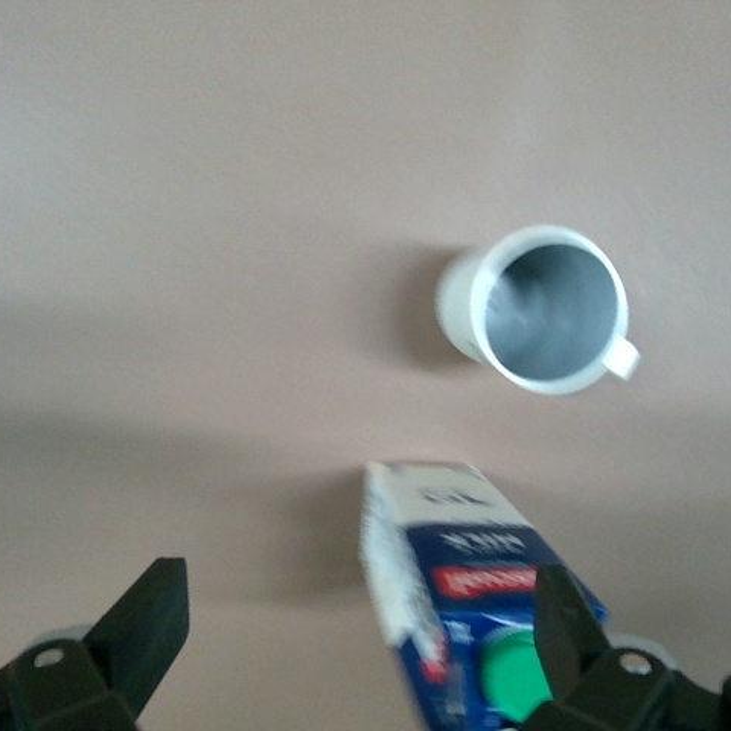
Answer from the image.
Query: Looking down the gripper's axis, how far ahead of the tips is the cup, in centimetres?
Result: 24.0 cm.
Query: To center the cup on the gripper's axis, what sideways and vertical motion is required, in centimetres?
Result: Right by 9.9 cm, up by 8.6 cm.
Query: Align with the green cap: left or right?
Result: Right.
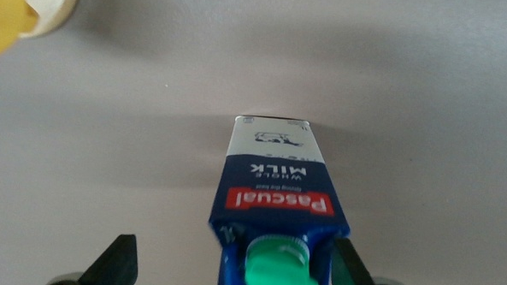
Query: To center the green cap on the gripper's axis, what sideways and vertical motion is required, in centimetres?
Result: Right by 2.1 cm, down by 0.8 cm.
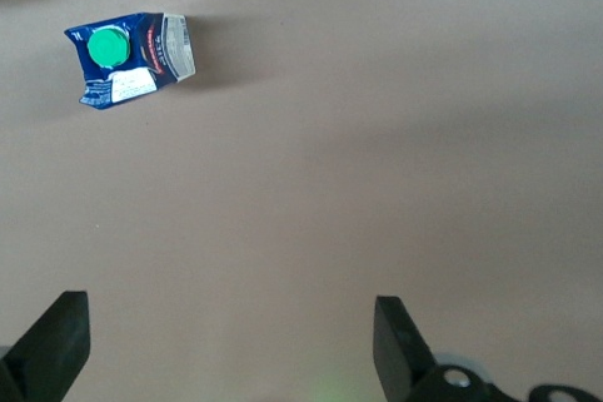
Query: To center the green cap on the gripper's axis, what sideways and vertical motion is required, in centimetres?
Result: Left by 11.7 cm, up by 11.8 cm.
